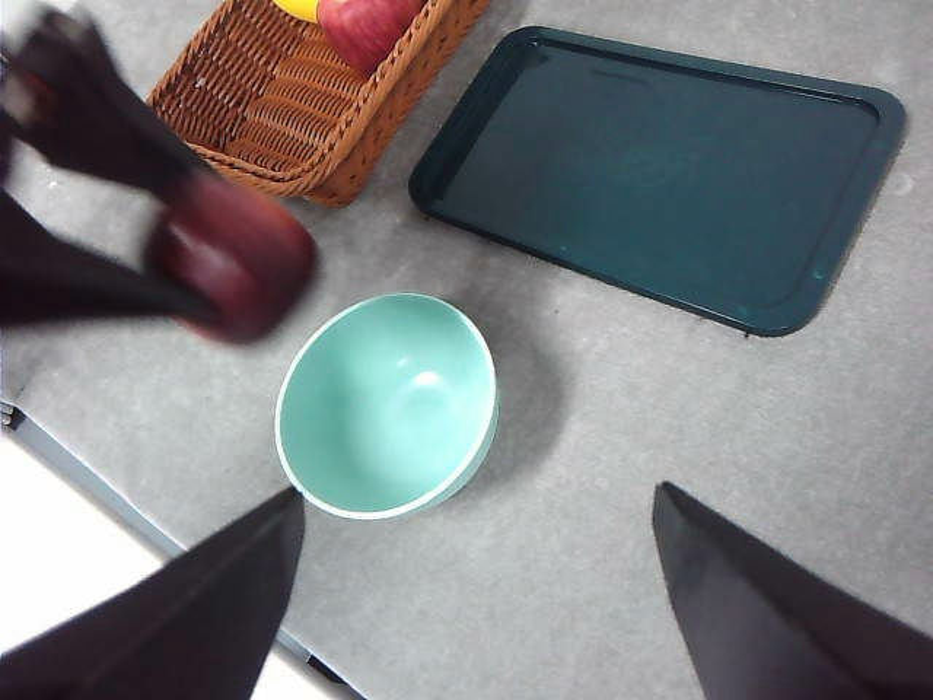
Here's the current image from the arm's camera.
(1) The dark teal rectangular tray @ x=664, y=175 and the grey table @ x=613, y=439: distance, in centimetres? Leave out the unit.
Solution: 16.5
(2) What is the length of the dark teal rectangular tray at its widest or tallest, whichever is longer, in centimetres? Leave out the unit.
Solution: 27.2
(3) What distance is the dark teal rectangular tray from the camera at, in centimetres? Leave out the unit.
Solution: 39.4
